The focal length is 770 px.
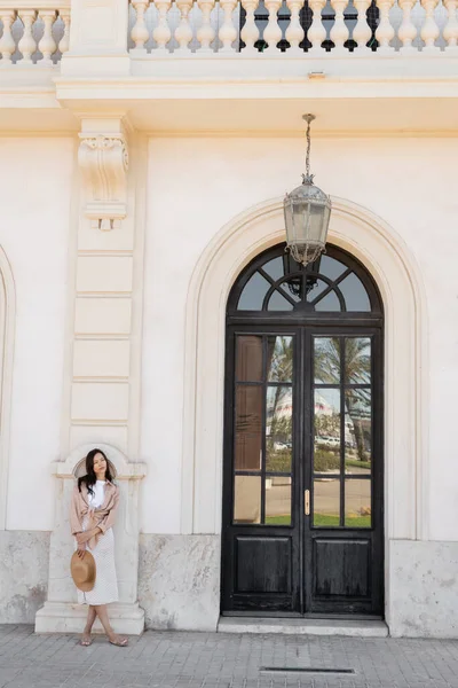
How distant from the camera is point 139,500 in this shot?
7426 mm

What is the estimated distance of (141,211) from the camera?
7758 mm

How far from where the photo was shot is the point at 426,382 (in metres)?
7.41

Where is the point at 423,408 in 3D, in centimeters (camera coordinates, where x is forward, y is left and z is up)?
(739, -186, -62)

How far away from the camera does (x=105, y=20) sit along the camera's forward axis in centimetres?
747

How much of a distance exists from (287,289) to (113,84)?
2.64 metres

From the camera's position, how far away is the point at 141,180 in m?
7.79

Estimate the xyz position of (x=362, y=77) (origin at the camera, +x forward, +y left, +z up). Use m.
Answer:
(7.00, -1.21, 2.41)

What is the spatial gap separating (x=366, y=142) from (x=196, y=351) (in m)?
2.70

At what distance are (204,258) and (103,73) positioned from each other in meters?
1.97

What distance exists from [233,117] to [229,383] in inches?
103

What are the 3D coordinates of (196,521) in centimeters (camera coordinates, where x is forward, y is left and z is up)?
(744, 31, -170)

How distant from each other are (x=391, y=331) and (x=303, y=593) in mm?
2725

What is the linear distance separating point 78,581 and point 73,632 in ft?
2.39

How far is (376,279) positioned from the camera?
7.83 metres

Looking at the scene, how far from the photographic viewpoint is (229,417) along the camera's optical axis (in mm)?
7855

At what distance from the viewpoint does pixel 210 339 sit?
7668 mm

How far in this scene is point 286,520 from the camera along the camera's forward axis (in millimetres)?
7727
